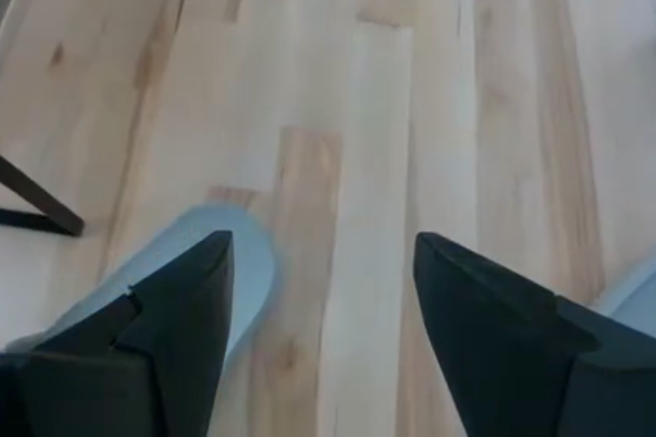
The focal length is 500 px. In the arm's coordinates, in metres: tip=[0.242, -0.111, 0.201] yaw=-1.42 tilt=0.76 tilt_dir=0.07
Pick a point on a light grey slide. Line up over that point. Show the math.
Light grey slide: pixel (212, 216)
Going straight down, the gripper lands at: (275, 335)
Offset right in the image ≈ -0.039 m
Offset up in the image ≈ 0.065 m
Image right, in the arm's axes = (cos(yaw), sin(yaw)) = (cos(-1.42), sin(-1.42)) = (0.150, -0.989)
Image up, in the arm's axes = (-sin(yaw), cos(yaw)) = (0.989, 0.150)
Move = offset right * image right + offset up * image up = -0.039 * (0.150, -0.989) + 0.065 * (0.989, 0.150) = (0.058, 0.048) m
Goal = tip + move = (0.242, -0.111) + (0.058, 0.048) = (0.300, -0.063) m
Distance to move = sqrt(0.058^2 + 0.048^2) = 0.075 m
Lined up already (within 0.02 m)? 0.075 >= 0.02, so no
